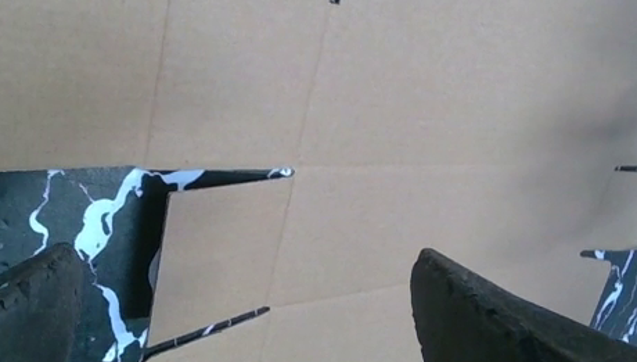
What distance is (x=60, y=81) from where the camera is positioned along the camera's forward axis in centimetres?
15.6

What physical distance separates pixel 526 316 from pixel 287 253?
143 millimetres

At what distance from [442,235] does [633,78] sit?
0.161 meters

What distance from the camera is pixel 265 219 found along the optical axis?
22.2cm

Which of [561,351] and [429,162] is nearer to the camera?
[561,351]

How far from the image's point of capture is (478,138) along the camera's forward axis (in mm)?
287

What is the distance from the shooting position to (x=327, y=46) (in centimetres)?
21.1

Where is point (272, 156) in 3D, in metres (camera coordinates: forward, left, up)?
(0.213, 0.017, 0.009)

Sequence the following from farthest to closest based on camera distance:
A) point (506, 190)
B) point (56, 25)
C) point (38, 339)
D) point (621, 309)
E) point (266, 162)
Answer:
point (621, 309), point (506, 190), point (266, 162), point (56, 25), point (38, 339)

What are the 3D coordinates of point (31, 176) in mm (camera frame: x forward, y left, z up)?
(161, 81, 1)

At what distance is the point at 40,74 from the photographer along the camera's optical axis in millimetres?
152

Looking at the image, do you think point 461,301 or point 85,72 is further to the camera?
point 85,72

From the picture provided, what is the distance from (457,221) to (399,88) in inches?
3.56

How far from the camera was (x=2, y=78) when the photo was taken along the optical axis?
0.146 metres

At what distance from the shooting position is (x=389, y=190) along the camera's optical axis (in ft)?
0.856

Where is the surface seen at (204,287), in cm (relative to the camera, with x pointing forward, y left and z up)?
(21.5, 4.2, -3.9)

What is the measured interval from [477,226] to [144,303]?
0.595 feet

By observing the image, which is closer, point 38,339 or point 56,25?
point 38,339

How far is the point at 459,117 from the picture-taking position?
0.893 ft

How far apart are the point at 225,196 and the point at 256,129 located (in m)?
0.025

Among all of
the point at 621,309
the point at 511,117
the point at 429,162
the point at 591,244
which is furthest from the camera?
the point at 621,309

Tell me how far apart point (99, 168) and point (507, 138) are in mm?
204

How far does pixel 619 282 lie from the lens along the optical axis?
0.472 meters
